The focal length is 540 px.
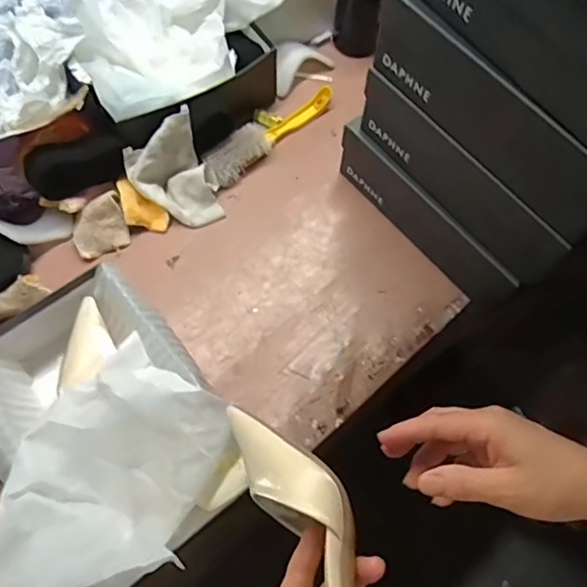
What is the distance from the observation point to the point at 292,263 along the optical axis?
0.711 m

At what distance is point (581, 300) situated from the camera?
94.8cm

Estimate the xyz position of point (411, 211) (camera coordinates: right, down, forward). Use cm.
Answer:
(15.1, -10.6, 68.7)

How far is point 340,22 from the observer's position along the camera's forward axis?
83.1 cm

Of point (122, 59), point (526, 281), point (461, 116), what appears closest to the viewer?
point (461, 116)

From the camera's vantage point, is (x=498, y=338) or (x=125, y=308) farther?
(x=498, y=338)

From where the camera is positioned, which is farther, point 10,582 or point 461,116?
point 461,116

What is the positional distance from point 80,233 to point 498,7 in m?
0.535

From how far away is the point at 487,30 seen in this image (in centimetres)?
45.4

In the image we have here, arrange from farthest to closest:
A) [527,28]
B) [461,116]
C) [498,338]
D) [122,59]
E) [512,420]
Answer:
[498,338] → [122,59] → [461,116] → [527,28] → [512,420]

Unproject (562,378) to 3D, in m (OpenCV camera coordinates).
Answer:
(0.494, 0.156, 0.986)

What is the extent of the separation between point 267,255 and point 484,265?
0.896ft

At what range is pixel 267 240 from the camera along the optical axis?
2.372ft

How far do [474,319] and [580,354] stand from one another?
19.4 centimetres

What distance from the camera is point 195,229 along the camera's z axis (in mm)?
727

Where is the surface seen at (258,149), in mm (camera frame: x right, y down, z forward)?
(-49, -201, 750)

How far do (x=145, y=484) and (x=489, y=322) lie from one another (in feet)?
2.334

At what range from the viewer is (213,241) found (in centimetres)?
72.0

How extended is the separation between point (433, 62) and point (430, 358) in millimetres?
651

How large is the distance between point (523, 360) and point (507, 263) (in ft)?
1.534

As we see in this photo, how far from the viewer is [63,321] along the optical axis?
673 mm

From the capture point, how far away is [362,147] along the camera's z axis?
689 millimetres

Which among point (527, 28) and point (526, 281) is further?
point (526, 281)
